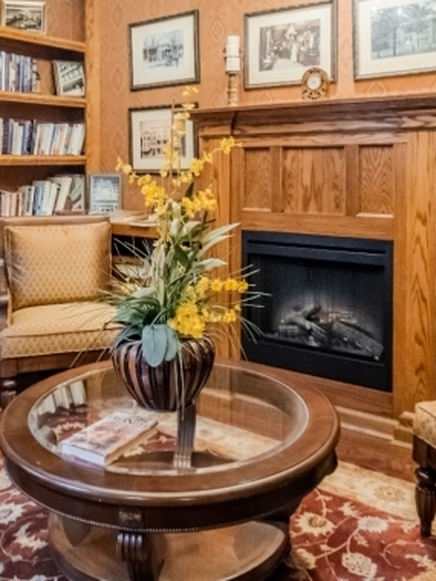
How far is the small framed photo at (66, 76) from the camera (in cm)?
447.3
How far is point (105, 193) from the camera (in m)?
4.387
